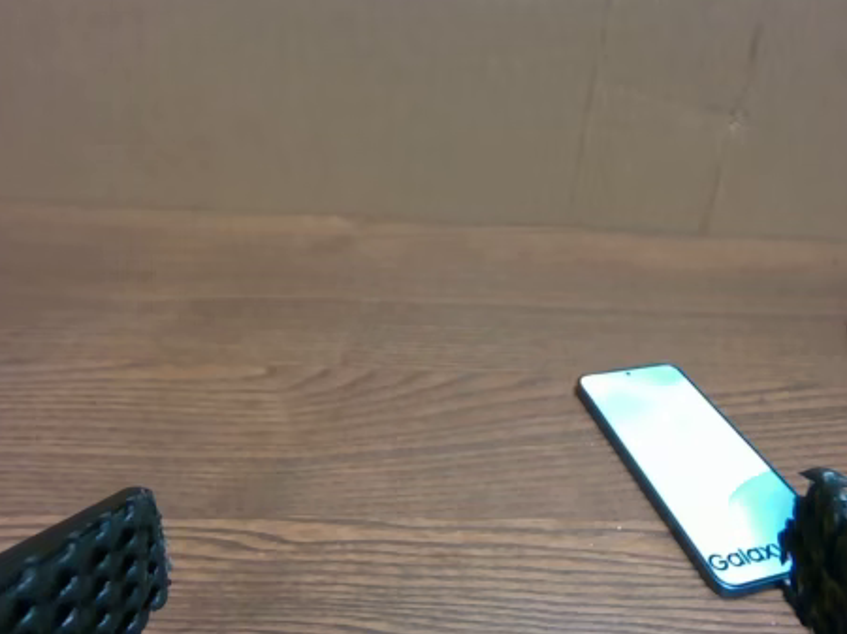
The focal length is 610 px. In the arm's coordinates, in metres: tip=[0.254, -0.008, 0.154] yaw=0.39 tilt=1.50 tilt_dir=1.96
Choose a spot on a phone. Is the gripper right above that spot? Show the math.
Phone: at (718, 491)
Where the gripper would land: below the picture
Error right in the picture: about 0.150 m
Error up in the picture: about 0.161 m
Picture right, in the arm's axes = (cos(yaw), sin(yaw)) = (cos(0.39), sin(0.39)) = (0.925, 0.380)
Picture up, in the arm's axes = (-sin(yaw), cos(yaw)) = (-0.380, 0.925)
Move = error right * picture right + error up * picture up = 0.150 * (0.925, 0.380) + 0.161 * (-0.380, 0.925) = (0.078, 0.206) m
Target = tip + move = (0.254, -0.008) + (0.078, 0.206) = (0.332, 0.198) m
Length of the move = sqrt(0.078^2 + 0.206^2) = 0.220 m
Lined up (within 0.02 m)? 0.220 >= 0.02, so no
